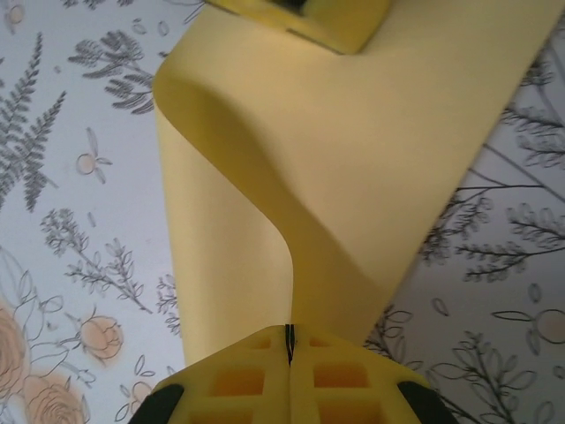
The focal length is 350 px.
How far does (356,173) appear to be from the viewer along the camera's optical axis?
103 mm

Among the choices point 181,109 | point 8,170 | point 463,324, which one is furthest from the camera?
point 8,170

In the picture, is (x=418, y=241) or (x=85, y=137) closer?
(x=418, y=241)

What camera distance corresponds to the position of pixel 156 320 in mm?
121

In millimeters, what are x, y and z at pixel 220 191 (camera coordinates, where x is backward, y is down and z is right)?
(-110, -6, -21)

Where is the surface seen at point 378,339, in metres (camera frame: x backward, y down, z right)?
(-0.101, 0.038, 0.028)

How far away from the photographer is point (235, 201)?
0.360 ft

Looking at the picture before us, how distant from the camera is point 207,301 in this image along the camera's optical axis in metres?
0.110

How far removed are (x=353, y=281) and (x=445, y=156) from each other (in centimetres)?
4.4

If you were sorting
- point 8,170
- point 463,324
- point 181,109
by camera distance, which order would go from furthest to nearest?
point 8,170
point 181,109
point 463,324

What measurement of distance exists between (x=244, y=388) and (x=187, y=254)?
0.169ft

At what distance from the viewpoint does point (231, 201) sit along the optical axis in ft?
0.360

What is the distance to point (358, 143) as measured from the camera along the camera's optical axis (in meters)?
0.102

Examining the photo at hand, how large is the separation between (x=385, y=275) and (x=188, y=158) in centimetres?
7.1

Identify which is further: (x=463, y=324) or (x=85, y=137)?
(x=85, y=137)

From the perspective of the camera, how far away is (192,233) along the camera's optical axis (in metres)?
0.111

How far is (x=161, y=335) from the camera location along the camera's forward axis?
4.76 inches

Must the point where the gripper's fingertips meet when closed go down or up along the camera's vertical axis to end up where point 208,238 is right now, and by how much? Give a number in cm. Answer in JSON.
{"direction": "up", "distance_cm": 2.7}

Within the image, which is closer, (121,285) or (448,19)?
(448,19)

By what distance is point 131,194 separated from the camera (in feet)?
0.411

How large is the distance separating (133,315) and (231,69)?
93mm

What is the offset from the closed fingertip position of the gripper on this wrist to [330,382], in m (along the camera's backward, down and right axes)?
(0.022, 0.000, 0.008)

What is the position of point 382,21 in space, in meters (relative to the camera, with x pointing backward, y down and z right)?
(-0.101, -0.056, 0.029)

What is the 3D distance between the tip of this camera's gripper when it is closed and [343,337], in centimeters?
2.0

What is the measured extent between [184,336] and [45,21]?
13.6 centimetres

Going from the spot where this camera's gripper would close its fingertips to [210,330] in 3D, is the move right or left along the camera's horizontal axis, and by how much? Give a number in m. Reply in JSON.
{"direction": "left", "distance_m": 0.025}

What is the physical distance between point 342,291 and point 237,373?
0.044 meters
